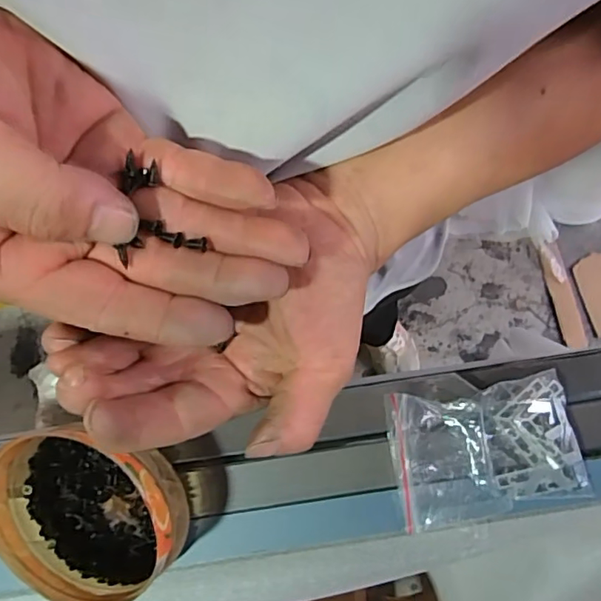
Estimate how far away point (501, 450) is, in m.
0.348
